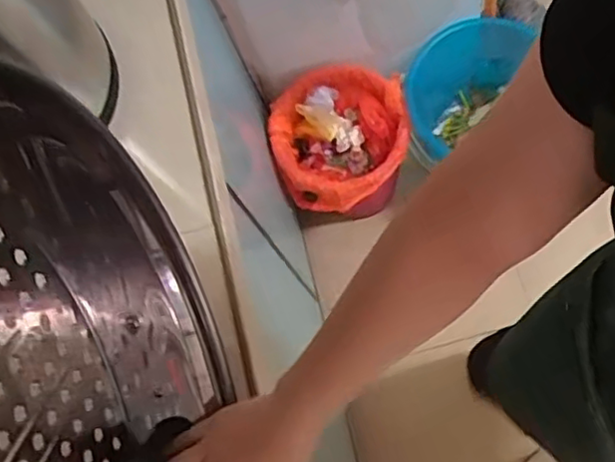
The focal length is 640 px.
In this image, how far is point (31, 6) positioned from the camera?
649mm

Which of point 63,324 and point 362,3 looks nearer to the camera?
point 63,324

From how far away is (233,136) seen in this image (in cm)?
129.6

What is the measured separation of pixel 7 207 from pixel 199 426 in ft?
0.732

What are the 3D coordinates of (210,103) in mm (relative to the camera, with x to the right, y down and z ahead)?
(-166, -226, 1239)

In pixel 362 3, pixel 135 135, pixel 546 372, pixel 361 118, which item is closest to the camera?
pixel 546 372

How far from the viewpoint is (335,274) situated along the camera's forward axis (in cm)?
162.0

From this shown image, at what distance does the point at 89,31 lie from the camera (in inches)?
28.14

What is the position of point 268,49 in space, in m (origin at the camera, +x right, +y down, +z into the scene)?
(-0.068, -0.352, 1.337)

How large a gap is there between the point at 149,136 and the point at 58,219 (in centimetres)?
32.0

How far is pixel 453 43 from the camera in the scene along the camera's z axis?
1.305 metres

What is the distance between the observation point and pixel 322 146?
132.9cm

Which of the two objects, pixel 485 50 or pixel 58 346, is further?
pixel 485 50

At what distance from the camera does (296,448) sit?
0.509 metres

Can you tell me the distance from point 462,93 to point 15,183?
44.41 inches

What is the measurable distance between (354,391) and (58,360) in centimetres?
21.8

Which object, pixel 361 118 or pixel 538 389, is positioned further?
pixel 361 118

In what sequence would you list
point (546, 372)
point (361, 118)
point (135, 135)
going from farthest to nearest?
point (361, 118)
point (135, 135)
point (546, 372)

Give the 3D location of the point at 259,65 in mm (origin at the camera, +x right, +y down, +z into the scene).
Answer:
(-86, -325, 1356)

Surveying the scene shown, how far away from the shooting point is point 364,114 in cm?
134.9

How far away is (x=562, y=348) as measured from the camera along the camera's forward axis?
73.6 cm

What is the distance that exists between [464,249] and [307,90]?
951mm

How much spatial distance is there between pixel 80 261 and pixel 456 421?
91.3cm
